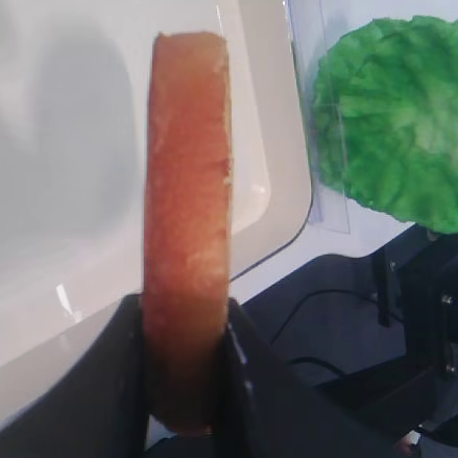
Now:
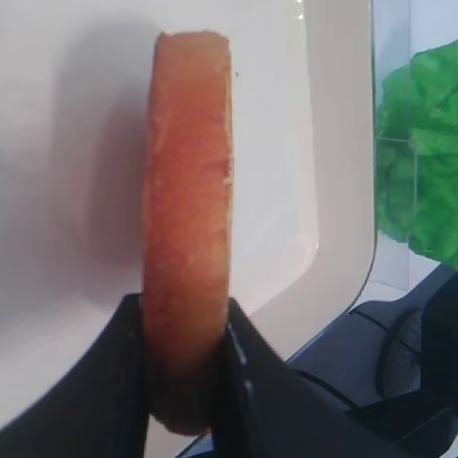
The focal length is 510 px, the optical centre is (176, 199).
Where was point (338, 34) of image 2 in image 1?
[264, 20]
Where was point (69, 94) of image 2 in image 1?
[50, 59]
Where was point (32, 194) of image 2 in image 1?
[26, 128]
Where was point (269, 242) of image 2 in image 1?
hidden
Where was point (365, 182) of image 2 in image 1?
[298, 136]
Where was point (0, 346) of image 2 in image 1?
[5, 236]
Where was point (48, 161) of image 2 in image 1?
[36, 105]
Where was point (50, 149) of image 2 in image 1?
[37, 97]
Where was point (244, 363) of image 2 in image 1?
on the gripper
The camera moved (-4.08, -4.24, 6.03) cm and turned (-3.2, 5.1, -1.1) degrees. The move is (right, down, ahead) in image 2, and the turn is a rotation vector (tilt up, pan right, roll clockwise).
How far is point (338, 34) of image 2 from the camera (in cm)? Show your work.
Match in image 1: (264, 20)
Lens distortion: small
Corrected for the turn = (264, 20) rotated by (3.2, -5.1, 1.1) degrees = (223, -9)
Shift in x = 223 - 338 = -115 px
Pixels from centre = 223 - 176 = 47 px
Depth = (focal length · move right - pixels from centre · move ahead) / shift = (510 · (-4.08) - 47 · 6.03) / (-115) = (-2080.8 - 283.41) / (-115) = -2364.21 / (-115) = 20.6 cm
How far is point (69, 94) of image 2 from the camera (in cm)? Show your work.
Match in image 1: (50, 59)
Lens distortion: small
Corrected for the turn = (50, 59) rotated by (3.2, -5.1, 1.1) degrees = (1, 21)
Shift in y = 21 - 94 = -73 px
Pixels from centre = 21 - 199 = -178 px
Depth = (focal length · move down - pixels from centre · move ahead) / shift = (510 · (-4.24) - (-178) · 6.03) / (-73) = (-2162.4 - (-1073.34)) / (-73) = -1089.06 / (-73) = 14.9 cm
